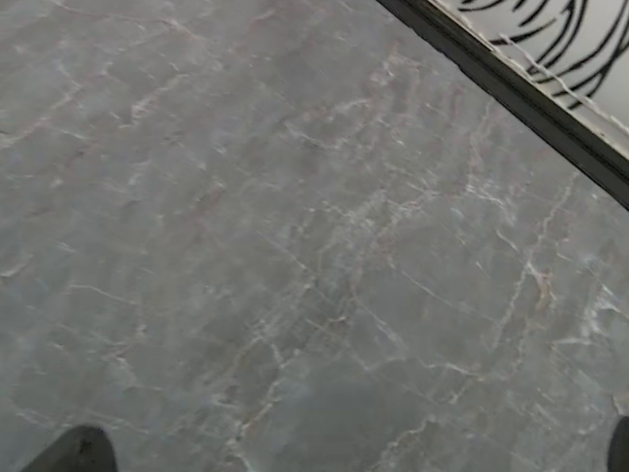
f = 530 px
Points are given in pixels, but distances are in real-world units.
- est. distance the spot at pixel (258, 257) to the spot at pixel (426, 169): 9.0 centimeters
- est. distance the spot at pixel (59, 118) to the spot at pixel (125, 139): 4.1 centimeters
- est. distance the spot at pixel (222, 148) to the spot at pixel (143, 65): 7.7 centimeters
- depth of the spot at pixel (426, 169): 26.1 centimeters
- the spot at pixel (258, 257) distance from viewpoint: 25.2 centimeters
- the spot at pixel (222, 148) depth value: 27.8 centimeters
